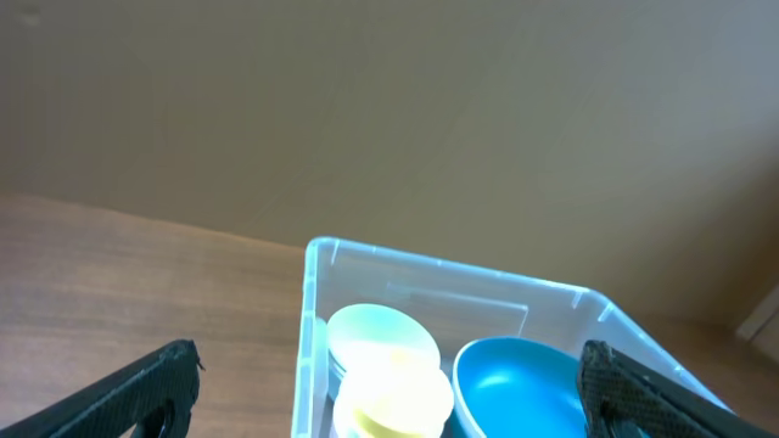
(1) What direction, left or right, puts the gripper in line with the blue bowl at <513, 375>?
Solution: right
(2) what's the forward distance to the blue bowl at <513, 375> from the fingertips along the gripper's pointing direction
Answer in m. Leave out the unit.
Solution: 0.263
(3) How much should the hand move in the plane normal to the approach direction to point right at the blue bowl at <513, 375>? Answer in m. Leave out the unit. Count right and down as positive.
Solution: 0.143, 0.293
